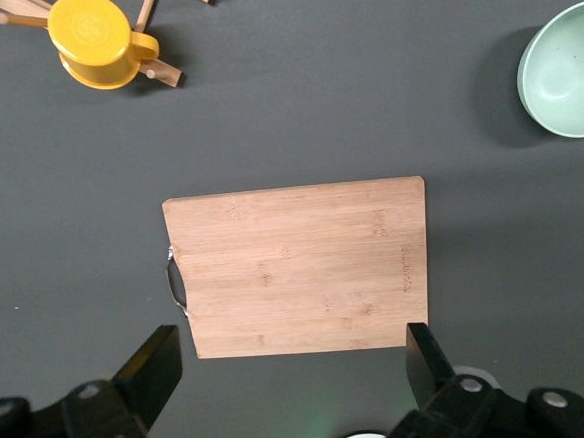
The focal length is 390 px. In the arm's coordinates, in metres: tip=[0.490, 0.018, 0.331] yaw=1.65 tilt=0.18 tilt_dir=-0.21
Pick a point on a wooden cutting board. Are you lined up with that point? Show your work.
Wooden cutting board: at (303, 268)
Going straight down, the gripper lands at: (324, 182)
Gap right in the image: about -0.030 m
Gap up in the image: about -0.114 m
Image right, in the arm's axes = (cos(yaw), sin(yaw)) = (cos(1.65), sin(1.65)) = (-0.079, 0.997)
Image up, in the arm's axes = (-sin(yaw), cos(yaw)) = (-0.997, -0.079)
Move = gap right * image right + gap up * image up = -0.030 * (-0.079, 0.997) + (-0.114) * (-0.997, -0.079) = (0.116, -0.021) m
Target = tip + move = (0.490, 0.018) + (0.116, -0.021) = (0.606, -0.003) m
Distance to move = sqrt(0.116^2 + (-0.021)^2) = 0.118 m
Lined up (within 0.02 m)? 0.118 >= 0.02, so no
